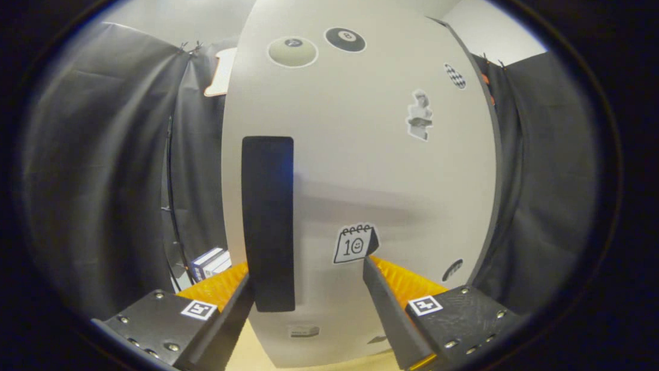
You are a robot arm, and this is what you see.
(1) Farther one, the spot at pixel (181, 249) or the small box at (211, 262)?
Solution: Farther: the spot at pixel (181, 249)
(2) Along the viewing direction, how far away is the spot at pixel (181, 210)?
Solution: It's about 0.584 m away.
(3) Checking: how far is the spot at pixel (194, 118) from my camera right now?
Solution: Looks like 0.553 m.
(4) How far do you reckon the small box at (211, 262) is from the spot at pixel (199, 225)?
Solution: roughly 0.208 m
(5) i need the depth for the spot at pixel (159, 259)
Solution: Somewhere near 0.559 m.
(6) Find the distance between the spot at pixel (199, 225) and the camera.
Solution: It's roughly 0.591 m from the lens.
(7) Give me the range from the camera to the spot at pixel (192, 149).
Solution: 0.564 m, roughly.
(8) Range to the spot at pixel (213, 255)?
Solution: The depth is 0.506 m.
